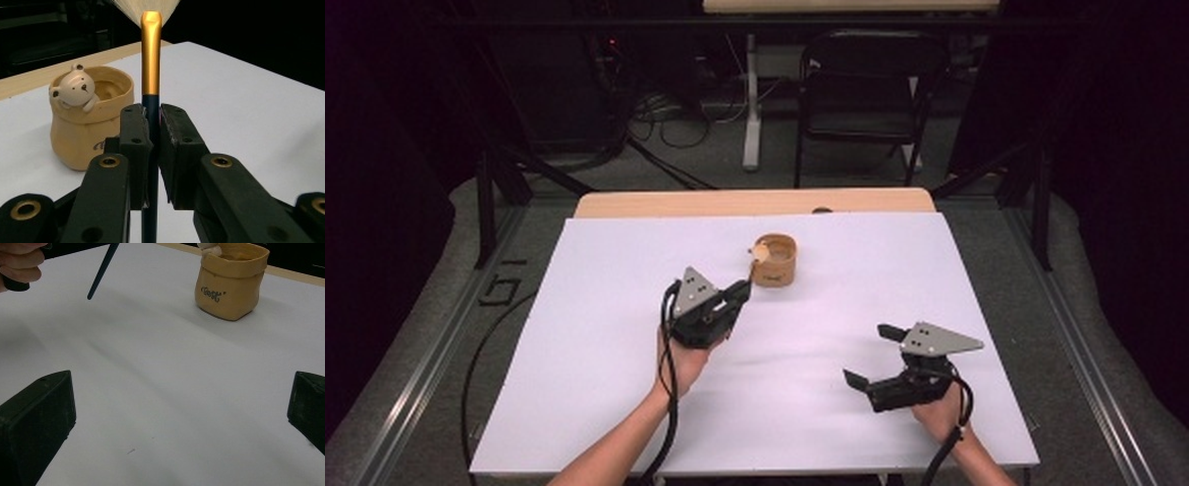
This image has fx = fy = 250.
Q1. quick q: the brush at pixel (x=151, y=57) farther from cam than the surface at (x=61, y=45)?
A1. no

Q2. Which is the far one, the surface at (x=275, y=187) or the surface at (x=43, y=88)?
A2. The surface at (x=43, y=88) lies farther out.

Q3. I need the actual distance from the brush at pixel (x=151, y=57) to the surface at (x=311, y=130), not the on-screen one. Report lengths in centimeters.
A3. About 32 cm apart.

